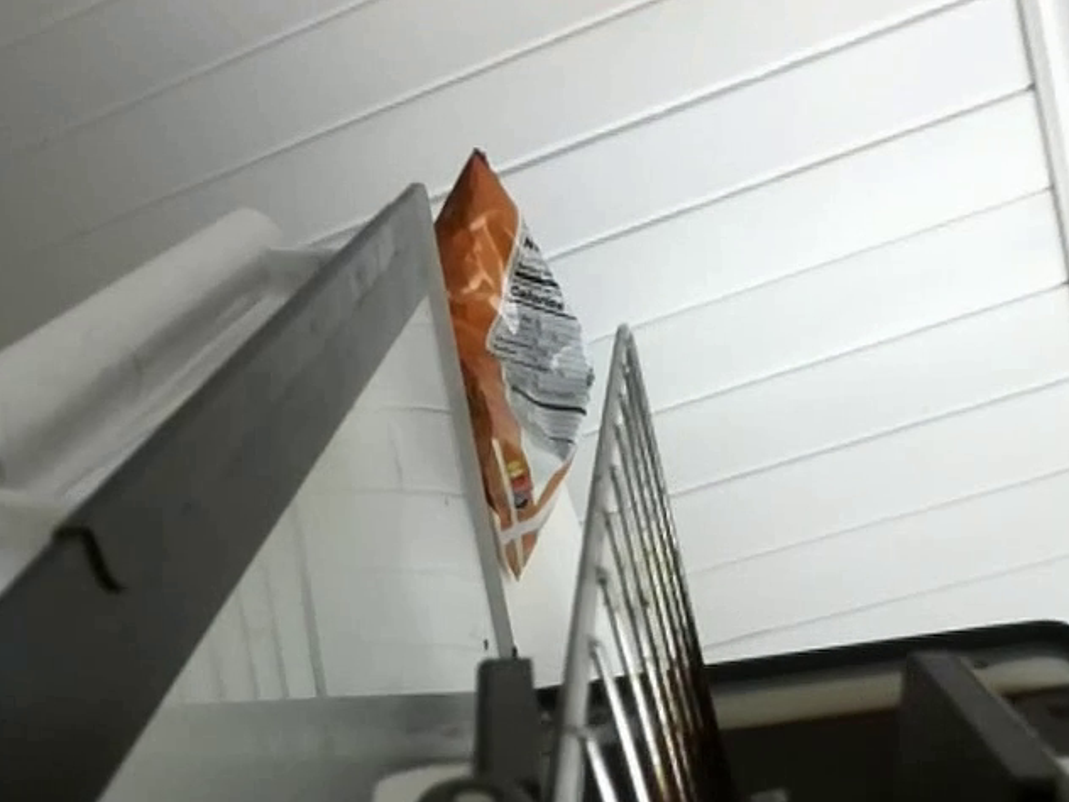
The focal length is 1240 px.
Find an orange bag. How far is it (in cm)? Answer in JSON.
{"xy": [506, 356], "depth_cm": 49.5}
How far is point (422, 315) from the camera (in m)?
0.342
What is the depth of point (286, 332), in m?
0.222
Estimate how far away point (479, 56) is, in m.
1.060
